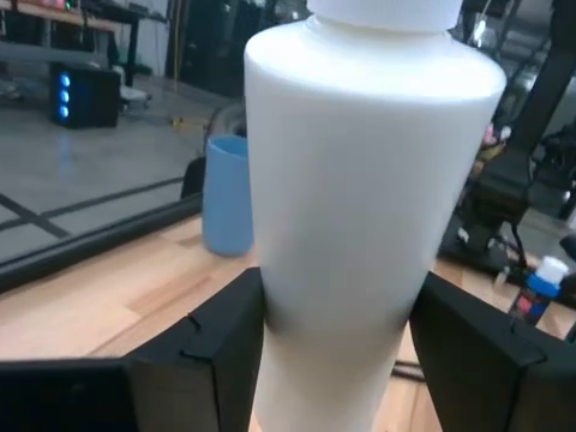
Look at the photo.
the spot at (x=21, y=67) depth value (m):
3.51
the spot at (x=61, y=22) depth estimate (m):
3.18
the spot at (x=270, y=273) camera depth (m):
0.08
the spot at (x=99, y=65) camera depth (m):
3.41
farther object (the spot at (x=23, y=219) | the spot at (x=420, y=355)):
spot at (x=23, y=219)
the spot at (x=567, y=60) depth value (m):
0.49
